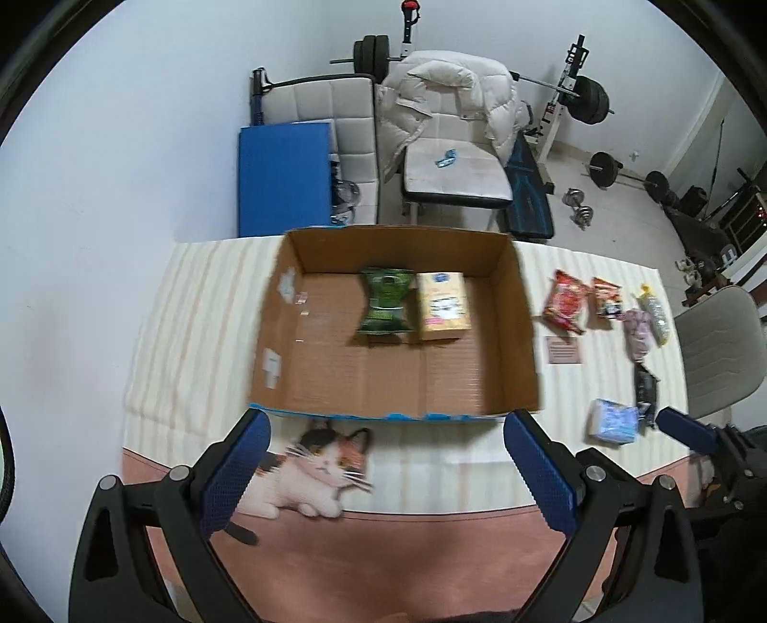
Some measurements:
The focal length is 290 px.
Give three numbers, x, y, z, in centimeters: the position of the red pack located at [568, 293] relative to the camera, with axes x forward, y left, z up. (44.3, -32.1, 5.5)
